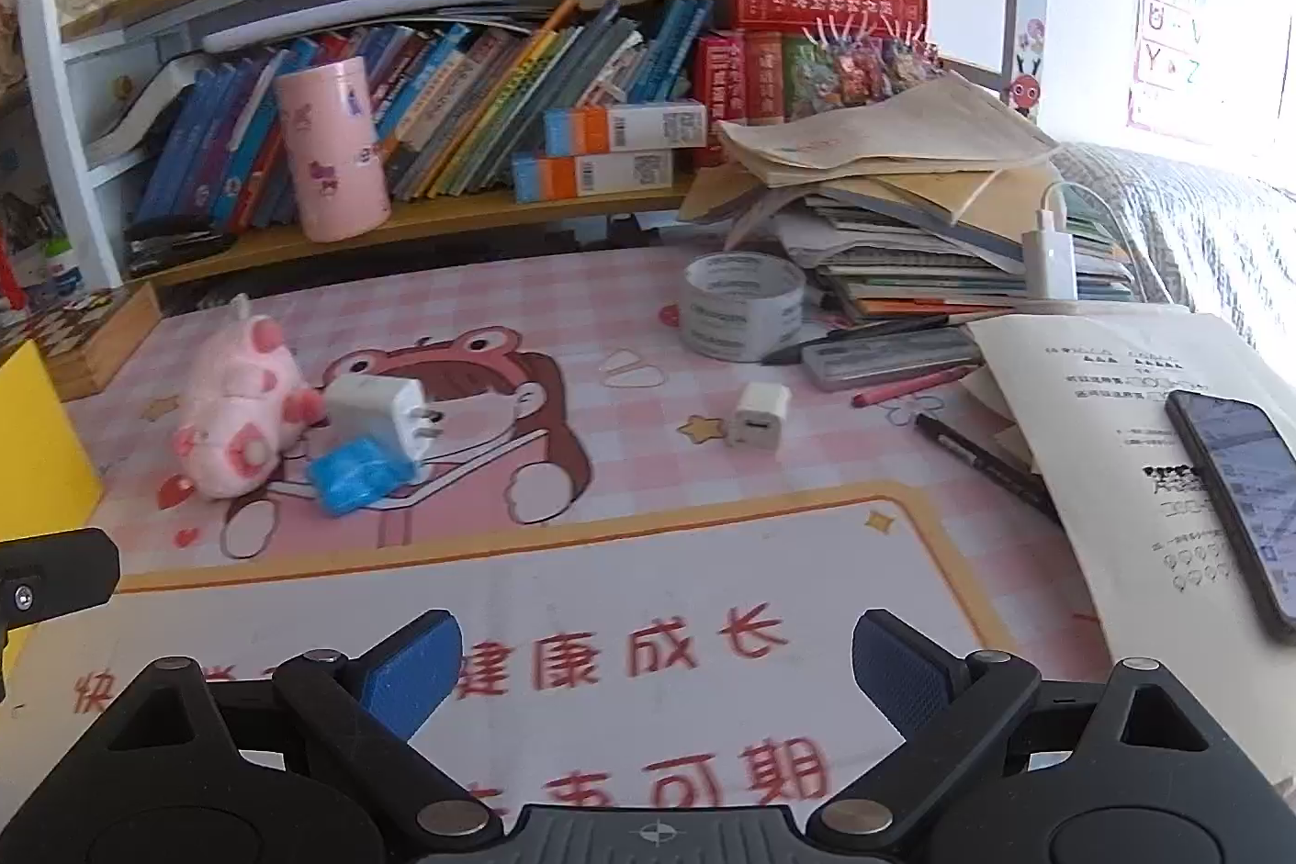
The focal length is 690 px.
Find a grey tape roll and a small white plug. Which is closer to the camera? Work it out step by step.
Grey tape roll: at (741, 305), depth ≈ 39.8 cm
Small white plug: at (760, 415), depth ≈ 33.9 cm
Comparison: 33.9 < 39.8
Closer to the camera: small white plug
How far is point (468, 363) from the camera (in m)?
0.434
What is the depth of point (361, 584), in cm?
28.5
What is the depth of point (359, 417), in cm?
33.5
